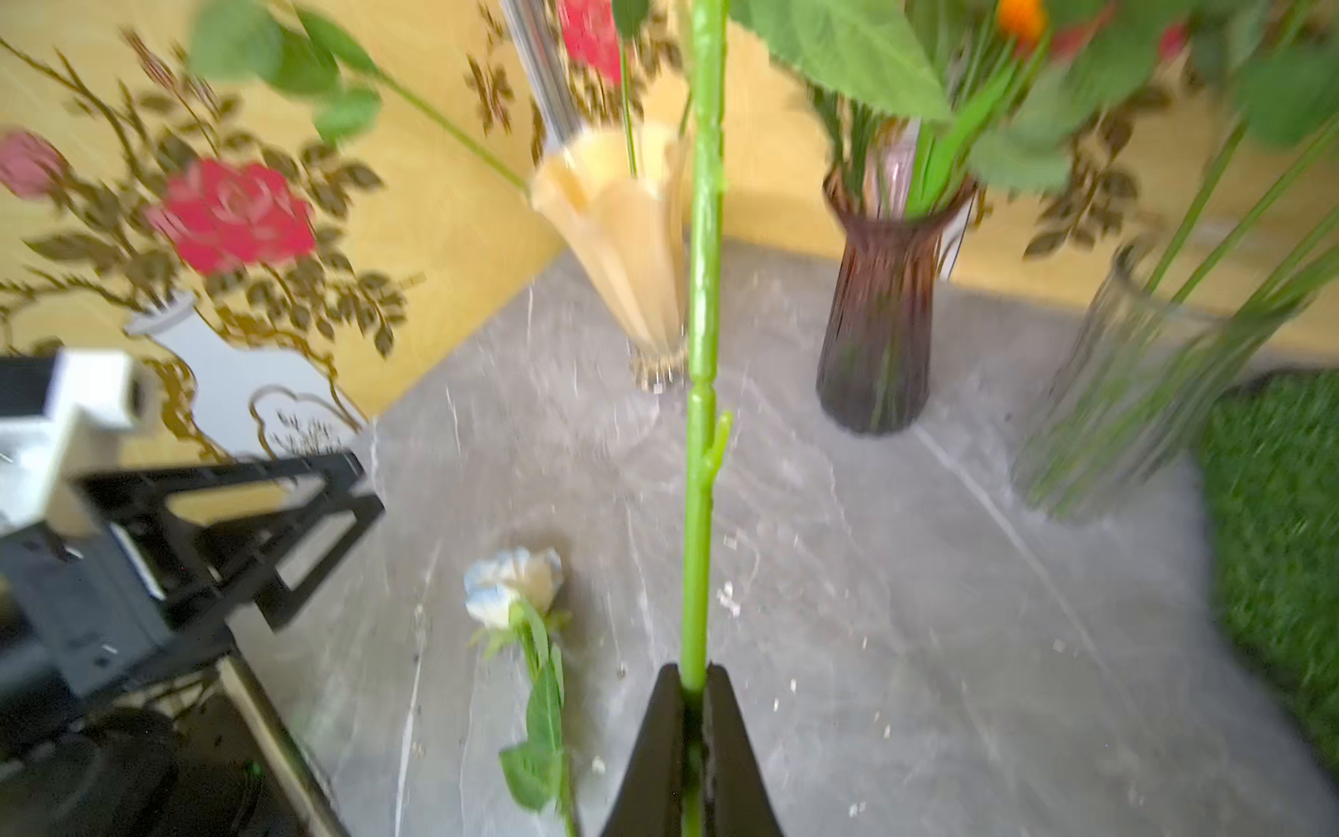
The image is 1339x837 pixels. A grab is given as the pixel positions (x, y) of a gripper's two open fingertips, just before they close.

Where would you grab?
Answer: [[498, 658], [581, 617]]

